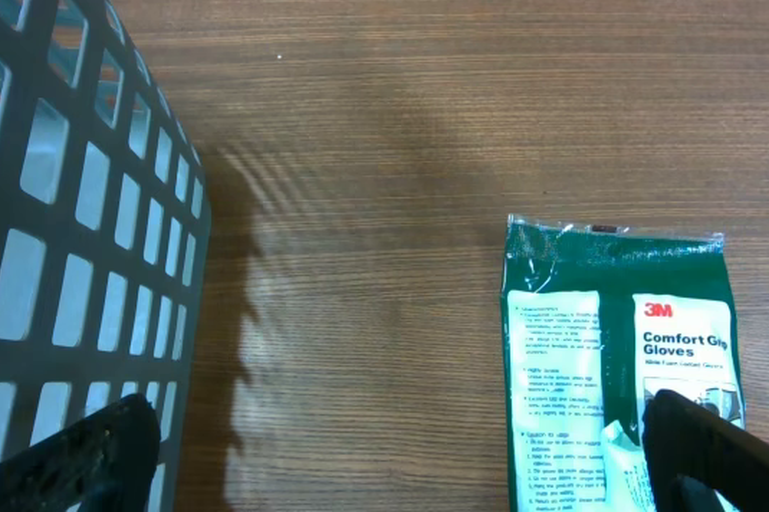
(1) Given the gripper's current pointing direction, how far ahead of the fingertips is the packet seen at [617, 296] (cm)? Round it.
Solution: About 16 centimetres.
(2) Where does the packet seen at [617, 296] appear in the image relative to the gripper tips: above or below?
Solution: Above.
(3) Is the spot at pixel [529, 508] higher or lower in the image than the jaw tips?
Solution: Lower.
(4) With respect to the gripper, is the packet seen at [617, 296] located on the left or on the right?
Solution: Right.
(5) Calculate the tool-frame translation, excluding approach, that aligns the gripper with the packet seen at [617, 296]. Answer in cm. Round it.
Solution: 12 centimetres right; 7 centimetres down.
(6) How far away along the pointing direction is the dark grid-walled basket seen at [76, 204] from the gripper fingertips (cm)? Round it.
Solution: About 6 centimetres.
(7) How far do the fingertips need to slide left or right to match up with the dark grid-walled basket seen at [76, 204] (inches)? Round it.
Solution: 4 inches left.
